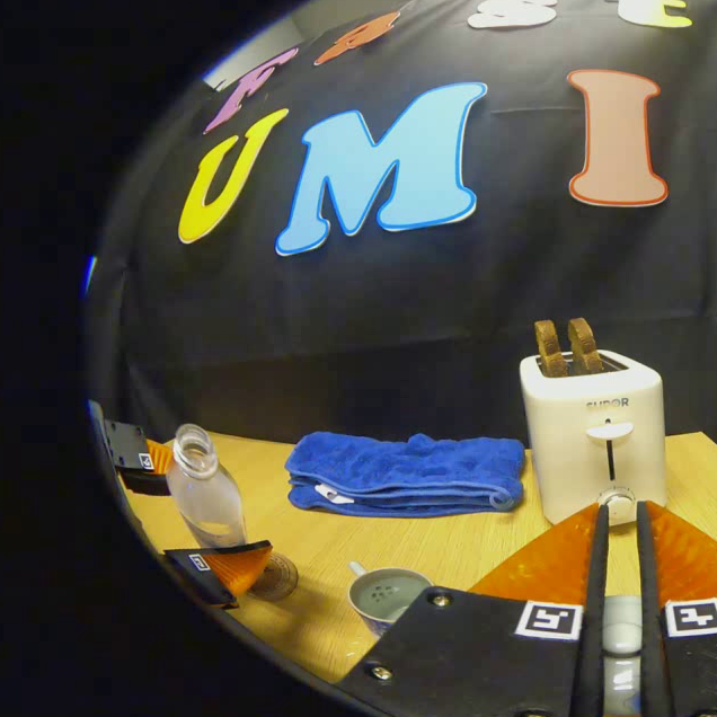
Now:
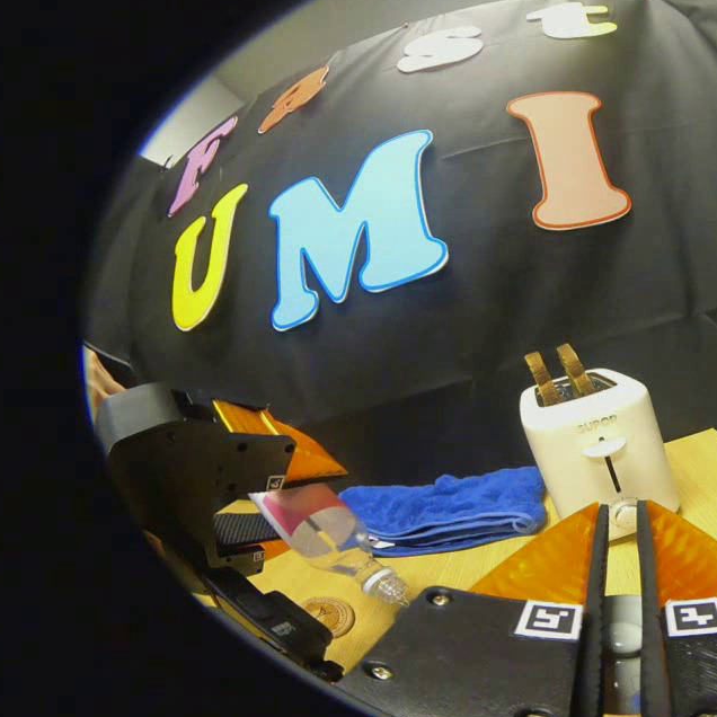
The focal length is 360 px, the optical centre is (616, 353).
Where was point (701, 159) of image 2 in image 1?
out of view
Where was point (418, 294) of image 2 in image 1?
[435, 241]
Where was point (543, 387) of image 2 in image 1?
[550, 357]
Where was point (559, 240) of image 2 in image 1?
[590, 215]
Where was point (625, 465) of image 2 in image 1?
[625, 452]
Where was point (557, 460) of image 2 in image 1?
[555, 436]
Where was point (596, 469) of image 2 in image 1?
[595, 452]
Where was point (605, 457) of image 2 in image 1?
[608, 440]
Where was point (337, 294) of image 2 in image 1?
[350, 227]
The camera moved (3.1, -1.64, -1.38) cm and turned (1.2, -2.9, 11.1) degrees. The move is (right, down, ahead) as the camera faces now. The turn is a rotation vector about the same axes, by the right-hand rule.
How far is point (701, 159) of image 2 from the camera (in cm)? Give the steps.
Match in image 1: out of view, so can't triangulate
Estimated depth ~ 51.7 cm
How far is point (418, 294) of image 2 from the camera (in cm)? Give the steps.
Match in image 1: (435, 241)
Lens distortion: too large to triangulate
Estimated depth ~ 45.0 cm
